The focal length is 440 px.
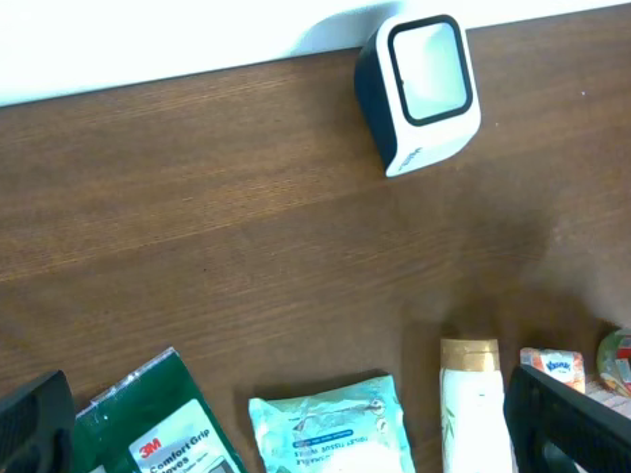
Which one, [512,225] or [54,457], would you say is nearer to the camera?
[54,457]

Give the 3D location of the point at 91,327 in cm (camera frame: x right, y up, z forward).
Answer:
(-18.2, -7.4, 34.5)

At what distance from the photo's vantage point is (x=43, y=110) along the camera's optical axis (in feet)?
1.210

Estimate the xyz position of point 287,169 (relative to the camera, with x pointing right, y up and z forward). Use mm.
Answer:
(-27, 63, 414)

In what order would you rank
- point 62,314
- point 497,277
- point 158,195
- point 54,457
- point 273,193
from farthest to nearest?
point 497,277 > point 273,193 > point 158,195 > point 62,314 > point 54,457

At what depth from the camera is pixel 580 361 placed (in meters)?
0.419

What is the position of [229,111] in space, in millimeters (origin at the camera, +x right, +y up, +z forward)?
(-82, 118, 411)

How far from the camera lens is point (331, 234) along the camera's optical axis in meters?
0.411

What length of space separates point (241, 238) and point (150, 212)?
0.082 meters

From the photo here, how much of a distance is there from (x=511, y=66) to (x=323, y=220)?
11.50 inches

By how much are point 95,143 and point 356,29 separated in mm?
268

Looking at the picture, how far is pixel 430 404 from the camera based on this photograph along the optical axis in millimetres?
401

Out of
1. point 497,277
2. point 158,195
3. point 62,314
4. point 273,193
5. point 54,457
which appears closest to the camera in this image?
point 54,457

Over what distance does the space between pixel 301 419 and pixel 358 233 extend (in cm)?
17.3

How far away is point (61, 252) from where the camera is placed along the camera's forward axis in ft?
1.150

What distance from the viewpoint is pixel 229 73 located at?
41.9 cm

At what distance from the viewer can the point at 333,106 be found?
43.9 cm

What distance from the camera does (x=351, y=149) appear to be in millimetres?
435

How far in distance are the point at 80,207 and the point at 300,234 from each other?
0.192 meters

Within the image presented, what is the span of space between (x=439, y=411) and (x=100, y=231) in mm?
339

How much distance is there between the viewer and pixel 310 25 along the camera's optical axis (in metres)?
0.402

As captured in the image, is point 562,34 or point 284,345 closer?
point 284,345

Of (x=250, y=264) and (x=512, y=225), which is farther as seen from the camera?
(x=512, y=225)
